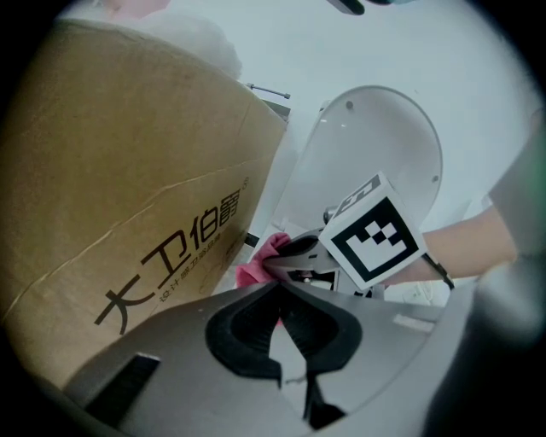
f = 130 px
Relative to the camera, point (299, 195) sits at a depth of 11.4 inches.
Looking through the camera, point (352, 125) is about 7.8 inches away.
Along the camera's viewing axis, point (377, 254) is 3.2 inches out.
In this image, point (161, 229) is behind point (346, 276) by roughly 1.0 inches.
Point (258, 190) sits 19.1 inches from the camera.
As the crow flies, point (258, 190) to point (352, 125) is 14.5 inches.
